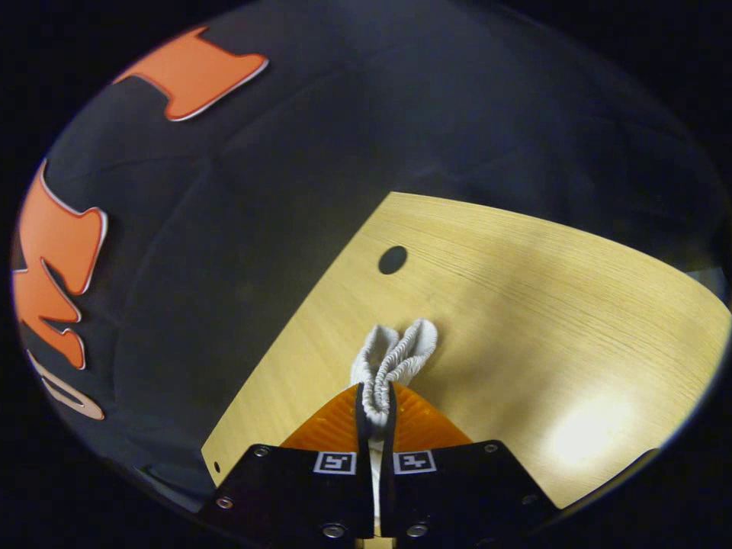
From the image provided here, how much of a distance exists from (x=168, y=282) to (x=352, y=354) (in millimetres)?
306

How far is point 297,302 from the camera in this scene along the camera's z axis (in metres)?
0.480

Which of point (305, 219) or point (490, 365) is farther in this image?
point (305, 219)

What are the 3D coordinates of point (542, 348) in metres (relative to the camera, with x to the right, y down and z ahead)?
(0.161, 0.075, 0.171)

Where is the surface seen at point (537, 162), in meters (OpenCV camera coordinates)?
(0.384, -0.291, 0.398)

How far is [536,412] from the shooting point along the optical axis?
137 mm

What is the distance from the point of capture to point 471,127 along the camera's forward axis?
0.392 metres

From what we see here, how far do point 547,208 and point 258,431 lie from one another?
845 mm

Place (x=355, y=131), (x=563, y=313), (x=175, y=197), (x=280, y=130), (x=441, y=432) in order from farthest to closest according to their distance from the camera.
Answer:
1. (x=355, y=131)
2. (x=280, y=130)
3. (x=175, y=197)
4. (x=563, y=313)
5. (x=441, y=432)

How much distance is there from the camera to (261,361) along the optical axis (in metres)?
0.466

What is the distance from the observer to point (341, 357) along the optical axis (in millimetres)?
329

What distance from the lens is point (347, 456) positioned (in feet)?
0.199

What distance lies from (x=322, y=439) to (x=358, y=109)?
1.634ft

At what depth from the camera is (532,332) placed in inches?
7.35

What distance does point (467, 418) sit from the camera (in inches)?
6.92

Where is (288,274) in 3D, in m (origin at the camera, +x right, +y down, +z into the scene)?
(-0.144, 0.000, 0.441)

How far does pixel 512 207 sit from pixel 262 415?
767 millimetres

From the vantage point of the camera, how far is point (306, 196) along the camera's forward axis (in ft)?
1.282

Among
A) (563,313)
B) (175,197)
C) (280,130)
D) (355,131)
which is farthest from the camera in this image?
(355,131)

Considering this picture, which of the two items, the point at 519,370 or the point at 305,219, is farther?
the point at 305,219

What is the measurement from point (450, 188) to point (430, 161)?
0.294 feet

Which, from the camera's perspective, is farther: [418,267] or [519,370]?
[418,267]

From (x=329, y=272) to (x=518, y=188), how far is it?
0.497 metres
